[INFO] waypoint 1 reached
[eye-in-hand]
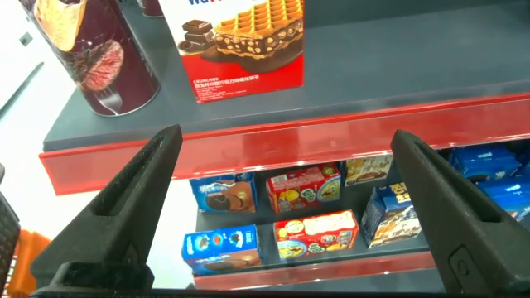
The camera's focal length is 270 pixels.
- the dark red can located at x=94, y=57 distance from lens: 19 cm.
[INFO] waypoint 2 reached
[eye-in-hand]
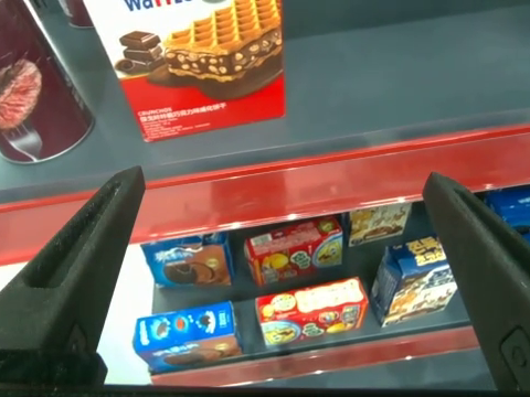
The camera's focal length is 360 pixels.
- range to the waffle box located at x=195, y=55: 19 cm.
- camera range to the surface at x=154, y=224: 22 cm.
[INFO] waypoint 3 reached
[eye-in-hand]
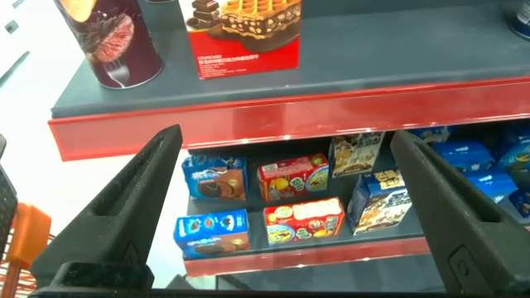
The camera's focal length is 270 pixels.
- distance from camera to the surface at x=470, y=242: 8 cm.
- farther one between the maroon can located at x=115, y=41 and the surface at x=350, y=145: The surface at x=350, y=145.
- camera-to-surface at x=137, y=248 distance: 9 cm.
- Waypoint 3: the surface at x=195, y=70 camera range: 26 cm.
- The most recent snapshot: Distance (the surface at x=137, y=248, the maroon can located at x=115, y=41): 19 cm.
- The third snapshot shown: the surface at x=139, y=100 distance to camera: 23 cm.
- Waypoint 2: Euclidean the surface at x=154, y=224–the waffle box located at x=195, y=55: 10 cm.
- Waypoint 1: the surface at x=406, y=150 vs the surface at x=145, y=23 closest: The surface at x=406, y=150.
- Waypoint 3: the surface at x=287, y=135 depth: 24 cm.
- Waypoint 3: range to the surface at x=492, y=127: 55 cm.
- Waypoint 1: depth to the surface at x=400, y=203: 42 cm.
